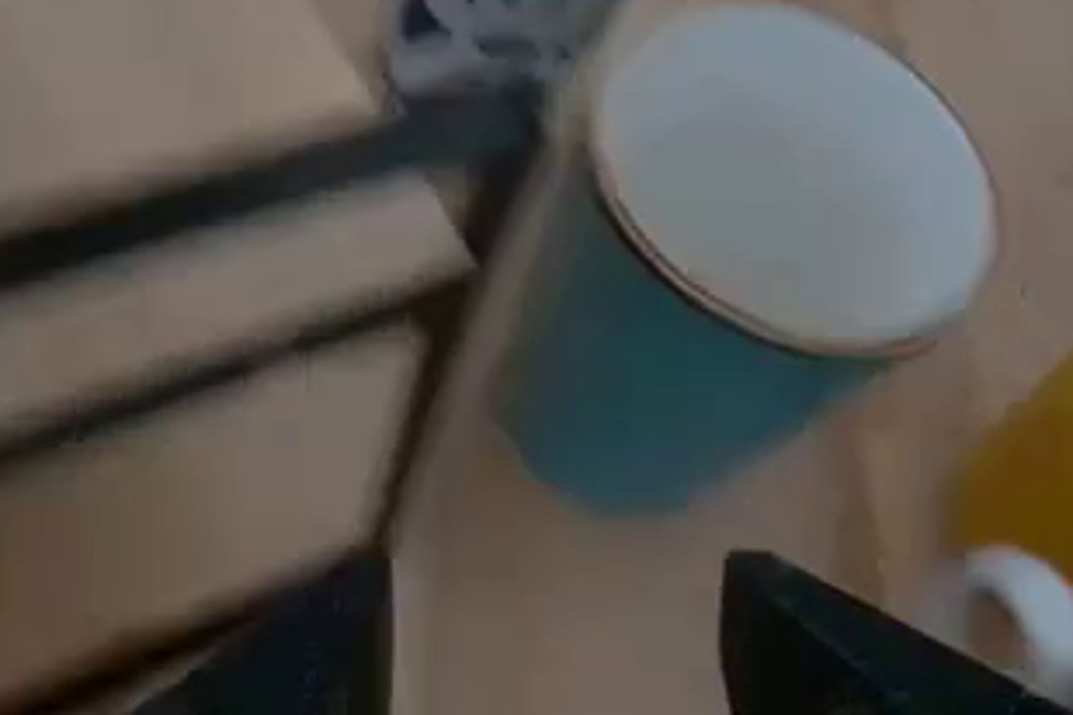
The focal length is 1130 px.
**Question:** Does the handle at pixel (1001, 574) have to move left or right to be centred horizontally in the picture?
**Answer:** left

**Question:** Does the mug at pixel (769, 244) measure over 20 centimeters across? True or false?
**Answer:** False.

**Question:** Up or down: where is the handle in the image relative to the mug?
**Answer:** down

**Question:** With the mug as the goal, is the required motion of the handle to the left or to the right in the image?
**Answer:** left

